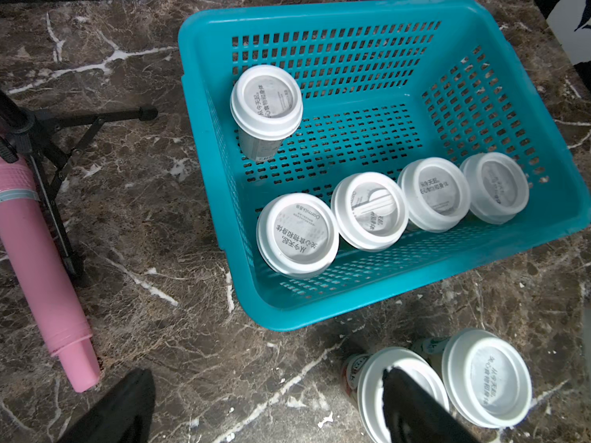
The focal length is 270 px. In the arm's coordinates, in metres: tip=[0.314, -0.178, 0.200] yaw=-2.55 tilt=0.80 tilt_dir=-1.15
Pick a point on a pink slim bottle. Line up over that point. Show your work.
Pink slim bottle: pixel (30, 255)
Spot straight below the gripper: (237, 343)
Error right in the image ≈ -0.181 m
Error up in the image ≈ 0.071 m
Image right, in the arm's axes = (cos(yaw), sin(yaw)) = (cos(-2.55), sin(-2.55)) = (-0.830, -0.558)
Image up, in the arm's axes = (-sin(yaw), cos(yaw)) = (0.558, -0.830)
Move = error right × image right + error up × image up = -0.181 × (-0.830, -0.558) + 0.071 × (0.558, -0.830) = (0.190, 0.042) m
Target = tip + move = (0.314, -0.178) + (0.190, 0.042) = (0.504, -0.136) m
Distance to move = √(0.190² + 0.042²) = 0.195 m
Lined up before the move (within 0.02 m)? 0.195 ≥ 0.02, so no
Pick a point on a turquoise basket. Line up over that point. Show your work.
Turquoise basket: pixel (346, 18)
Spot straight below the gripper: (237, 343)
Error right in the image ≈ 0.093 m
Error up in the image ≈ 0.291 m
Image right, in the arm's axes = (cos(yaw), sin(yaw)) = (cos(-2.55), sin(-2.55)) = (-0.830, -0.558)
Image up, in the arm's axes = (-sin(yaw), cos(yaw)) = (0.558, -0.830)
Move = error right × image right + error up × image up = 0.093 × (-0.830, -0.558) + 0.291 × (0.558, -0.830) = (0.085, -0.293) m
Target = tip + move = (0.314, -0.178) + (0.085, -0.293) = (0.399, -0.471) m
Distance to move = √(0.085² + (-0.293)²) = 0.305 m
Lined up before the move (within 0.02 m)? 0.305 ≥ 0.02, so no
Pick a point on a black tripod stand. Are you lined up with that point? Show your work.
Black tripod stand: pixel (47, 143)
Spot straight below the gripper: (237, 343)
Error right in the image ≈ -0.173 m
Error up in the image ≈ 0.157 m
Image right, in the arm's axes = (cos(yaw), sin(yaw)) = (cos(-2.55), sin(-2.55)) = (-0.830, -0.558)
Image up, in the arm's axes = (-sin(yaw), cos(yaw)) = (0.558, -0.830)
Move = error right × image right + error up × image up = -0.173 × (-0.830, -0.558) + 0.157 × (0.558, -0.830) = (0.231, -0.034) m
Target = tip + move = (0.314, -0.178) + (0.231, -0.034) = (0.545, -0.212) m
Distance to move = √(0.231² + (-0.034)²) = 0.233 m
Lined up (within 0.02 m)? 0.233 ≥ 0.02, so no
